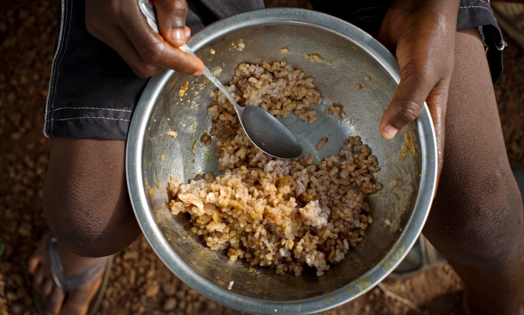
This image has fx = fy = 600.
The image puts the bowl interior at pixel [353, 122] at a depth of 53.1 centimeters.
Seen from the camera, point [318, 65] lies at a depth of 51.3 centimeters.
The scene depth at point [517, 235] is 50.7 centimeters.
